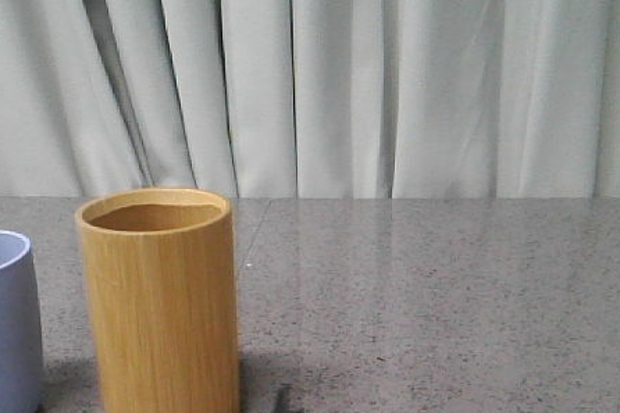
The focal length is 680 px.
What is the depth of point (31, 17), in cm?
77.6
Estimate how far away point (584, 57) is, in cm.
69.3
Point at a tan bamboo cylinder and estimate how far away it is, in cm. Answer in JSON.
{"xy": [156, 245], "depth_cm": 32.7}
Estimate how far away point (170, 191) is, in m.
0.397
